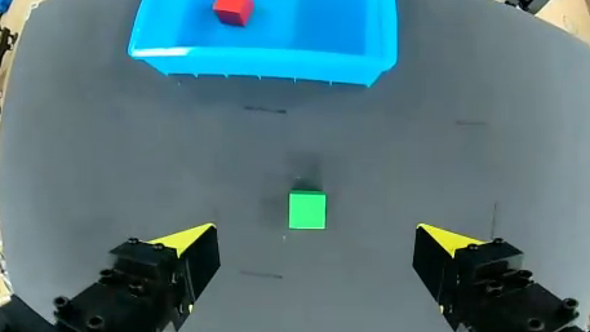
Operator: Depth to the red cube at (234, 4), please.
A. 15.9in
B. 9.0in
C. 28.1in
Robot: B.
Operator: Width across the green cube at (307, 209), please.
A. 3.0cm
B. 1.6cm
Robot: A.
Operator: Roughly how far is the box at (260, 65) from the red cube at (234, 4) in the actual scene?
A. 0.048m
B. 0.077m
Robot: B.
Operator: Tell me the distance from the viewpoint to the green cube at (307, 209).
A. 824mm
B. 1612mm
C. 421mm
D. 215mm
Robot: D.
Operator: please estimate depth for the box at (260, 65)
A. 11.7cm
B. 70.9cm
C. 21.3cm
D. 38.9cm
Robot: C.
